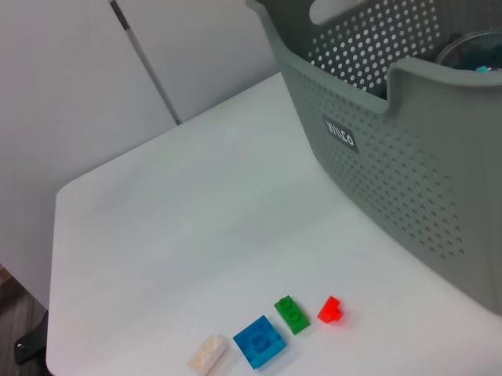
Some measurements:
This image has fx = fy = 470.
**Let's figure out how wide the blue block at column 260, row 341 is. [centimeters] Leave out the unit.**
3.2

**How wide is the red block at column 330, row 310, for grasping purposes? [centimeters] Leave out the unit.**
1.6

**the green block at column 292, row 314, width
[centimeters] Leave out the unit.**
1.6

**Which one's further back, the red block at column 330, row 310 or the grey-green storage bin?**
red block

